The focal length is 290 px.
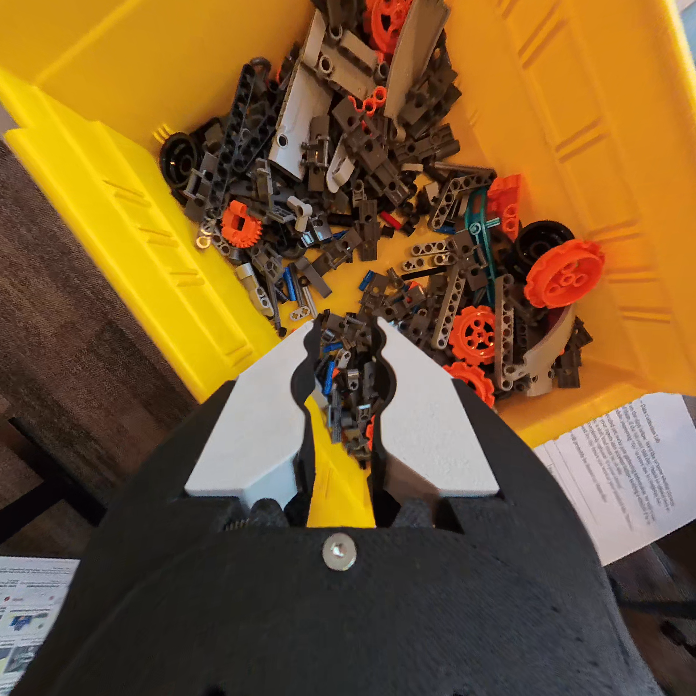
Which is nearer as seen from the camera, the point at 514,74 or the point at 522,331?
the point at 514,74

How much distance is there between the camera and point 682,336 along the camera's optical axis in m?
0.14

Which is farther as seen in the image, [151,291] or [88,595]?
[151,291]

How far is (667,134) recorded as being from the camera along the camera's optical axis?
0.354 feet

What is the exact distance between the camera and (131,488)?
6.4 centimetres

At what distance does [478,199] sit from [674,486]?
0.29 metres

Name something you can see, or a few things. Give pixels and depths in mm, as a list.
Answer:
- printed paper (610, 471): 244 mm
- yellow bin (564, 94): 130 mm

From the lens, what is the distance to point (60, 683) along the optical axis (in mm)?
38

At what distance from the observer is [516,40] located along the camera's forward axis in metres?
0.14

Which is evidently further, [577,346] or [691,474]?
[691,474]

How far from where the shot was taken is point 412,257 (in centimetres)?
20.6

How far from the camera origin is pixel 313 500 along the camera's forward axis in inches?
6.19

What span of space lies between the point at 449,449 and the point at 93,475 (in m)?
1.46

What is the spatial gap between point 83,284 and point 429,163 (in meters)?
1.15

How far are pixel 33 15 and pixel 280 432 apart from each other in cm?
17.3

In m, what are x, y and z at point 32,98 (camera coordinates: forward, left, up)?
(0.119, 0.128, 0.102)

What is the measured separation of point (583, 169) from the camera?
141mm

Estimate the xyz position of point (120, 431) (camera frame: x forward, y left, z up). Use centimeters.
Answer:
(103.0, 80.1, -29.4)
